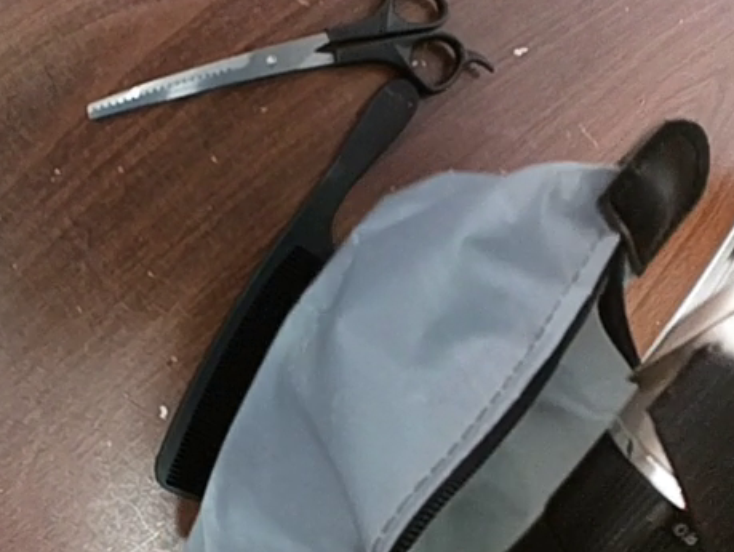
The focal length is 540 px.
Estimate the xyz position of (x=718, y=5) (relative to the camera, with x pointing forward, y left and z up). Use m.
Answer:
(0.320, -0.270, 0.212)

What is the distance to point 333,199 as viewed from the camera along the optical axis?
0.668 feet

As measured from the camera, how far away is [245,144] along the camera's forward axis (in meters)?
0.190

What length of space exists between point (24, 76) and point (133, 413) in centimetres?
12.8

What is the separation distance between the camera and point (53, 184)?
6.42 inches

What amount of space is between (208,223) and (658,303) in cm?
25.3

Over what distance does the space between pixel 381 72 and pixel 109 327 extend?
0.144 meters

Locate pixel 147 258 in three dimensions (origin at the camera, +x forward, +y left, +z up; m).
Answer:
(0.178, 0.076, 0.007)

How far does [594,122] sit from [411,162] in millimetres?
115

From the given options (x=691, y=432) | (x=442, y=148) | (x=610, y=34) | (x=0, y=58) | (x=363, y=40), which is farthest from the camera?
(x=610, y=34)

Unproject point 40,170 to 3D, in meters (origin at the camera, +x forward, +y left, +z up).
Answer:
(0.161, 0.113, 0.038)

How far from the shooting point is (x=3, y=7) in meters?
0.150

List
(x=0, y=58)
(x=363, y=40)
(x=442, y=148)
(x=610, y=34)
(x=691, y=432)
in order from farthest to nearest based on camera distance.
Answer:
(x=610, y=34) → (x=442, y=148) → (x=363, y=40) → (x=0, y=58) → (x=691, y=432)

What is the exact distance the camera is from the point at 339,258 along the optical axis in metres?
0.198

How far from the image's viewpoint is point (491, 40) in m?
0.232

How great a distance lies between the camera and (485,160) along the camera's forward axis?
0.232m

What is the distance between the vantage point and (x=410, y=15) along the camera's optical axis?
8.46 inches

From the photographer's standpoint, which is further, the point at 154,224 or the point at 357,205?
the point at 357,205

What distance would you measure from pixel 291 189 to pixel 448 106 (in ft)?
0.261

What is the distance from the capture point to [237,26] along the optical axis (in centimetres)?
18.6

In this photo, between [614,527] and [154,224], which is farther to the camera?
[154,224]

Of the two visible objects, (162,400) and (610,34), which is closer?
(162,400)
